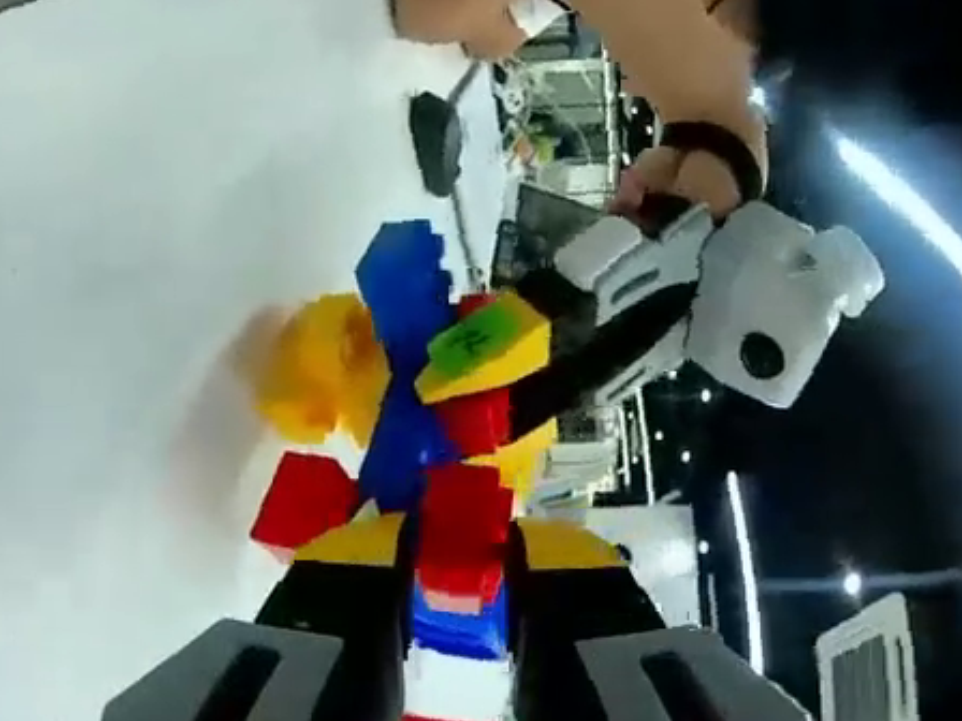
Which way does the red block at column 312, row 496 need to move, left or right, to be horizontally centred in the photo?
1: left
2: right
2
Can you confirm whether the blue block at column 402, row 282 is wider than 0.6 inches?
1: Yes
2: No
1
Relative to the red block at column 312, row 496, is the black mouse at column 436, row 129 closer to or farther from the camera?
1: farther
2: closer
1
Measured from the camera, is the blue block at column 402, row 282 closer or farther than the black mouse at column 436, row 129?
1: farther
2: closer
2
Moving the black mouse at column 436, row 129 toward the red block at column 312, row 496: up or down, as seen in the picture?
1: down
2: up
1
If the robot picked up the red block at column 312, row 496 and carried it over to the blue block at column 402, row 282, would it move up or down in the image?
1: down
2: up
2
